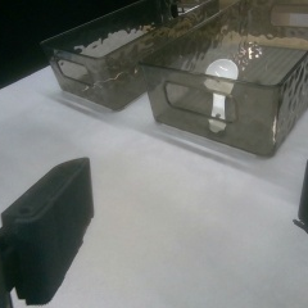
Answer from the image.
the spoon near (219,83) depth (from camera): 9.4 in
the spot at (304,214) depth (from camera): 3.6 in
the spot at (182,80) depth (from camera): 10.4 in
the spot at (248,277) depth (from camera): 7.2 in
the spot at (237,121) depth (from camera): 9.9 in
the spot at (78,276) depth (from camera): 8.3 in
